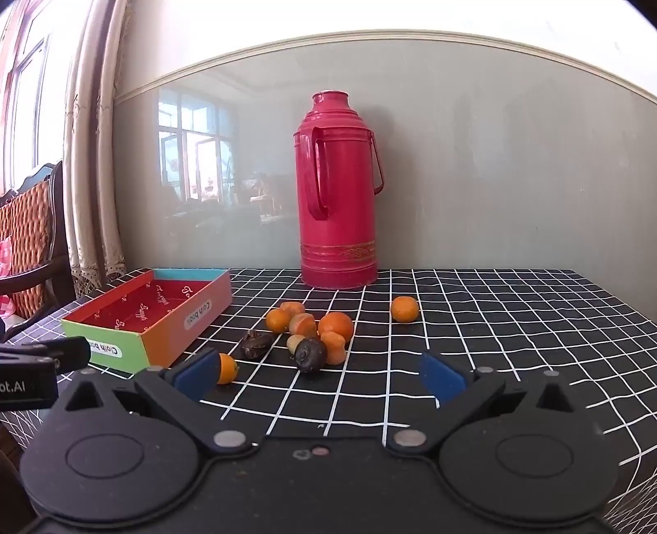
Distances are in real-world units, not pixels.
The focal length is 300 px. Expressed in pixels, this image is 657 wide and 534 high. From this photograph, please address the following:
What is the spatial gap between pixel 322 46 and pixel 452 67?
0.290 m

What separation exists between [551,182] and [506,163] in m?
0.125

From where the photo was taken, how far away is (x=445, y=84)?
51.5 cm

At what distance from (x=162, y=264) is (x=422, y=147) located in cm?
71.9

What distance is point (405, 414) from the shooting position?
229mm

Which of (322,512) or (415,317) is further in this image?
(415,317)

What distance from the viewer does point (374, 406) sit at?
0.244 meters

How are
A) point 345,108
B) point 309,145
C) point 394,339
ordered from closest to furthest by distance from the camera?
point 394,339
point 309,145
point 345,108

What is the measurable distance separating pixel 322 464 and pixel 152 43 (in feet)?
3.429

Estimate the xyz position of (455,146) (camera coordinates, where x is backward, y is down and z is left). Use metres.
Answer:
(-0.552, -0.277, -0.279)

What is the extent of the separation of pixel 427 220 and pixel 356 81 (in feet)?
1.111

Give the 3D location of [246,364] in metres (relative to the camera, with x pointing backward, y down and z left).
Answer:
(-0.318, 0.094, 0.082)

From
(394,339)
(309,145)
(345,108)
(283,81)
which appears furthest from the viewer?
(283,81)

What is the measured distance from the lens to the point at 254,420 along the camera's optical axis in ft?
0.764

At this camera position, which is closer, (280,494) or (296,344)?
(280,494)

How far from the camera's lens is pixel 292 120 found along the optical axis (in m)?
0.604

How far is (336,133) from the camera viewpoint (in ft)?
1.497

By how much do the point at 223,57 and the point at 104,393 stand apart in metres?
0.799

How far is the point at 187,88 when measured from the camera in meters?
0.623

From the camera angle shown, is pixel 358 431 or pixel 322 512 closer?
pixel 322 512

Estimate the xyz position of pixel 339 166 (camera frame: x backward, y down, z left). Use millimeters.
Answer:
(-473, -182, -29)

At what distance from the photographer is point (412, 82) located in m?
0.529

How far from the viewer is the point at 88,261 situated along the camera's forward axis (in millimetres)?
650
